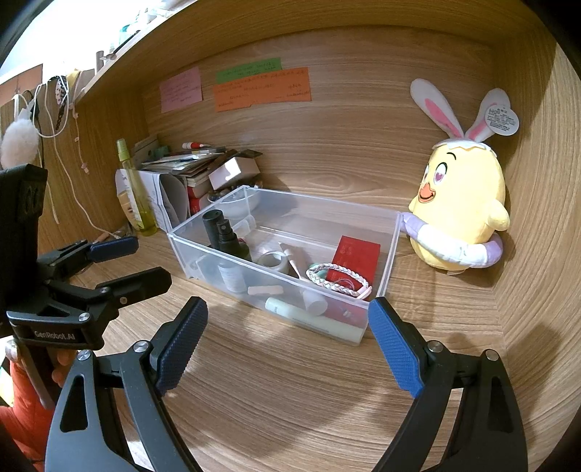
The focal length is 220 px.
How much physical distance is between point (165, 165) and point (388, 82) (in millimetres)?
419

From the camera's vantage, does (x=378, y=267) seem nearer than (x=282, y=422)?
No

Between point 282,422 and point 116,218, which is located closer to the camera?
point 282,422

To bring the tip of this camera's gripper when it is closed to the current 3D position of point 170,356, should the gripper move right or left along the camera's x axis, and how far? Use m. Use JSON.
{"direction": "left", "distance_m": 0.045}

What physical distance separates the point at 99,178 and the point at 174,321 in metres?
0.536

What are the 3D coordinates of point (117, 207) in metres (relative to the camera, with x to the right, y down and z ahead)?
(-0.435, -0.087, 0.451)

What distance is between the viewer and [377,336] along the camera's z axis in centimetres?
9.7

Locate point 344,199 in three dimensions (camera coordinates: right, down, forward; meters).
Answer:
(0.107, -0.077, 0.401)

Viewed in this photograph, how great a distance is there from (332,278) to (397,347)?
0.172 meters

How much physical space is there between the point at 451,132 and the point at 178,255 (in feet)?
1.375

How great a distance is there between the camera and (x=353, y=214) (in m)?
0.291

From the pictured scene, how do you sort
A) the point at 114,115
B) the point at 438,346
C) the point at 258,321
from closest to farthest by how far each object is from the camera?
1. the point at 438,346
2. the point at 258,321
3. the point at 114,115

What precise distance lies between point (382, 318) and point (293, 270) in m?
0.184

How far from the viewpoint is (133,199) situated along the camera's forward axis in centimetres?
37.2

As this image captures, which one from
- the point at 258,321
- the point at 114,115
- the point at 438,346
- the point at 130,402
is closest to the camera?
the point at 130,402

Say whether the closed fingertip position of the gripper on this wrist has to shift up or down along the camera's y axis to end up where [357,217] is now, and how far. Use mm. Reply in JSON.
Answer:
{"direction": "up", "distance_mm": 68}

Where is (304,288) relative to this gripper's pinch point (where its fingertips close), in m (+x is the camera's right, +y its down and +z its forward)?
(0.014, 0.002, 0.049)

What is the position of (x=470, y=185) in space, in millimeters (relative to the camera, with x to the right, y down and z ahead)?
(199, -61, 177)

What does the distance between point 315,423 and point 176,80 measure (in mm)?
636

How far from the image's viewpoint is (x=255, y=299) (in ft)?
0.784

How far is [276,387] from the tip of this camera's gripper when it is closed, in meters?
0.103

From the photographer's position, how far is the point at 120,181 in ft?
1.350

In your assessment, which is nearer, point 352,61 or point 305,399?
point 305,399

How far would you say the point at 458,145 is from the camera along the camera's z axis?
19.3 centimetres

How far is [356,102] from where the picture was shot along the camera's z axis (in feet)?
0.975

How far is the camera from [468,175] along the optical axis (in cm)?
17.8

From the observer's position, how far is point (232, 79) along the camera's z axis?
0.341 meters
